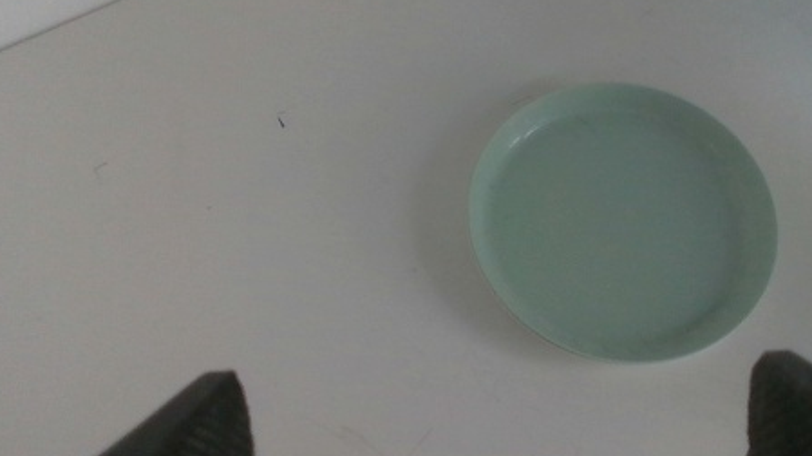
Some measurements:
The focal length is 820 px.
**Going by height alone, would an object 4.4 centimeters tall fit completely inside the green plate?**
No.

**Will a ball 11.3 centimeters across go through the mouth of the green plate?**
Yes.

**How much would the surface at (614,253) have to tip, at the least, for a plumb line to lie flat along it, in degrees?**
80 degrees.

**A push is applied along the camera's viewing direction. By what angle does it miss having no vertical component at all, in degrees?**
63 degrees.

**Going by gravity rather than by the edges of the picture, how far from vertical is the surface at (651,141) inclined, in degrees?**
73 degrees.

